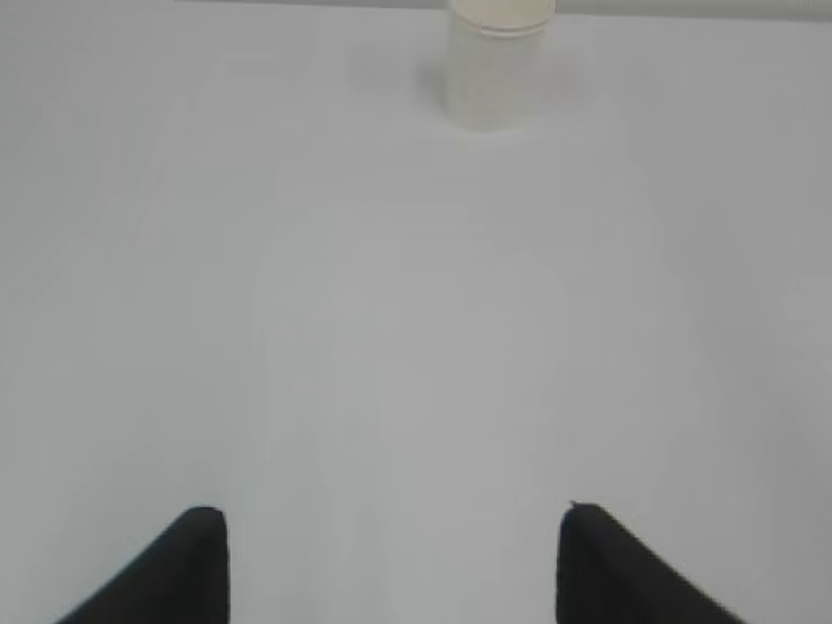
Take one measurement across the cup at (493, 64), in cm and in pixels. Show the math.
True size: about 6.0 cm
Opposite edges: (447, 62), (533, 66)
Size in pixels = sqrt((533 - 447)^2 + (66 - 62)^2) = 86 px
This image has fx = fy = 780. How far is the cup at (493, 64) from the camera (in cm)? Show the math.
Distance = focal length * true size / size in pixels = 780 * 6.0 / 86 = 54.4 cm
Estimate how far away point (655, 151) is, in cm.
57.4
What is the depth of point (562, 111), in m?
0.598
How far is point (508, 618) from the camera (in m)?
0.349
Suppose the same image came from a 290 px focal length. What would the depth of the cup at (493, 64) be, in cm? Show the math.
Distance = focal length * true size / size in pixels = 290 * 6.0 / 86 = 20.2 cm
